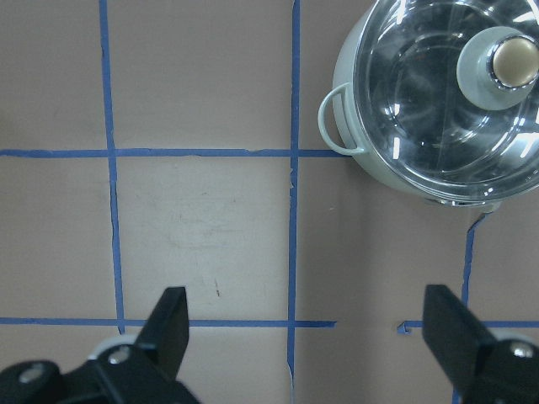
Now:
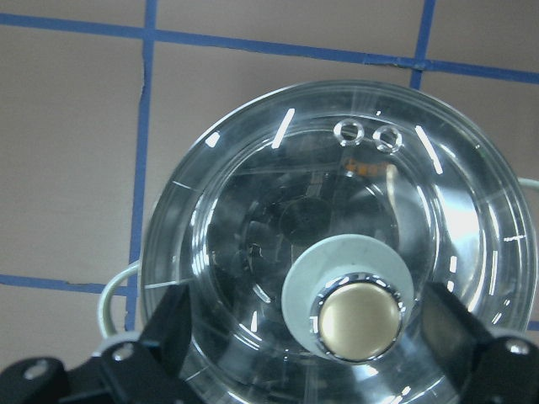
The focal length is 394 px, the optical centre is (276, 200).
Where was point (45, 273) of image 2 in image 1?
[232, 145]
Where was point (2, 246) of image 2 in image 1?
[202, 128]
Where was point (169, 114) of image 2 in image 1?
[317, 16]
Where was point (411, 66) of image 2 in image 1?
out of view
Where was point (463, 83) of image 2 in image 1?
out of view
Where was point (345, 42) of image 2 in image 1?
out of view
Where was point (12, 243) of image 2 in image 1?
[208, 125]
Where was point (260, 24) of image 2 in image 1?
out of view
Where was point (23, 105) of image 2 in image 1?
[213, 21]
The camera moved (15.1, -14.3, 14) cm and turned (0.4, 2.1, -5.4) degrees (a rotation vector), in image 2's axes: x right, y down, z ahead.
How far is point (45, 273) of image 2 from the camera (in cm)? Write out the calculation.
In image 1: (232, 145)
Lens distortion: small
With the camera's turn undone = (232, 145) rotated by (-0.4, -2.1, 5.4) degrees = (223, 143)
Shift in x = 223 - 45 = 178 px
Pixels from centre = 223 - 276 = -53 px
Depth = (focal length × move right - pixels from centre × move ahead) / shift = (394 × 15.1 - (-53) × 14) / 178 = (5949.4 - (-742)) / 178 = 6691.4 / 178 = 37.6 cm
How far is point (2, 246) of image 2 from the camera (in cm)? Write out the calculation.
In image 1: (202, 128)
Lens distortion: small
With the camera's turn undone = (202, 128) rotated by (-0.4, -2.1, 5.4) degrees = (194, 123)
Shift in x = 194 - 2 = 192 px
Pixels from centre = 194 - 276 = -82 px
Depth = (focal length × move right - pixels from centre × move ahead) / shift = (394 × 15.1 - (-82) × 14) / 192 = (5949.4 - (-1148)) / 192 = 7097.4 / 192 = 37.0 cm
